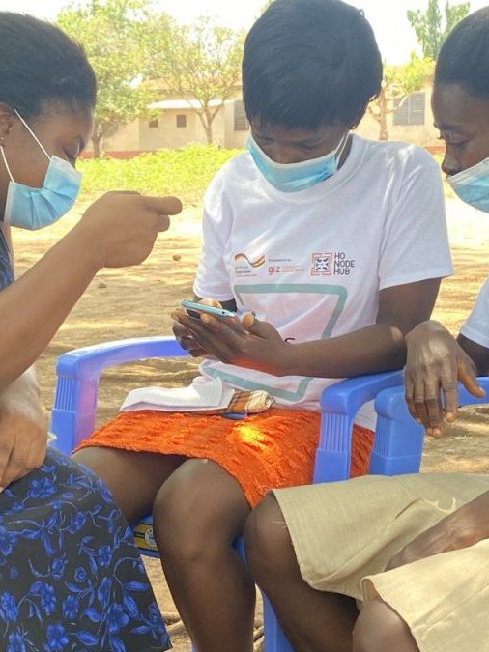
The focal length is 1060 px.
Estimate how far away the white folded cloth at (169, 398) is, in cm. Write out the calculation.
Edge pixels: (128, 393), (233, 393)
True size ≈ 27.2 cm
Size in pixels = 233 − 128 = 105 px
Distance from the camera = focal length × true size ÷ size in pixels = 1060 × 27.2 ÷ 105 = 274.6 cm
